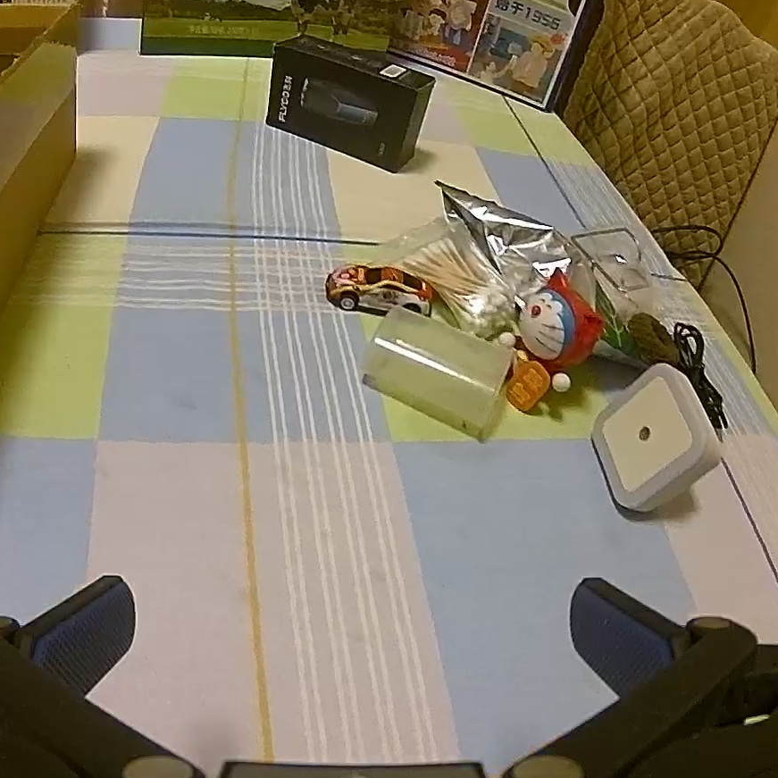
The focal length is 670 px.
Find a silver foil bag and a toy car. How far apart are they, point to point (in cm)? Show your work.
Silver foil bag: at (506, 230), depth ≈ 42.8 cm
Toy car: at (378, 286), depth ≈ 38.8 cm
Difference in the image plane ≈ 10.1 cm
Depth difference = 42.8 - 38.8 = 4.0 cm
Distance = √(difference in the image plane² + depth difference²) = √(10.1² + 4.0²) = 10.9 cm
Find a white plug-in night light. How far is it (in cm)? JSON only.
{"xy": [656, 443], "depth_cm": 31.8}
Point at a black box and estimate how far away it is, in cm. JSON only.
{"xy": [348, 99], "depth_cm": 48.7}
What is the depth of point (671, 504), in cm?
34.6
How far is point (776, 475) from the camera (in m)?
0.381
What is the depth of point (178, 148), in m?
0.480
